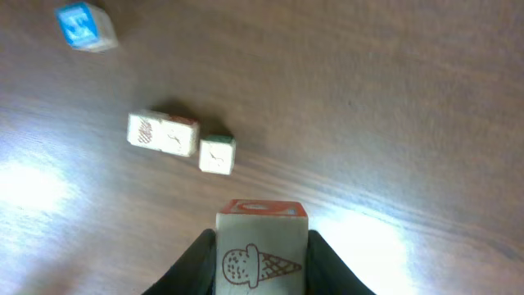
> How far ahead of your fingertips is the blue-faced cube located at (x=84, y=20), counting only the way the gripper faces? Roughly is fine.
19 cm
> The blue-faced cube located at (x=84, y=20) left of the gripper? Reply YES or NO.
YES
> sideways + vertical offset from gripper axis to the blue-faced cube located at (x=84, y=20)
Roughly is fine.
16 cm left, 8 cm up
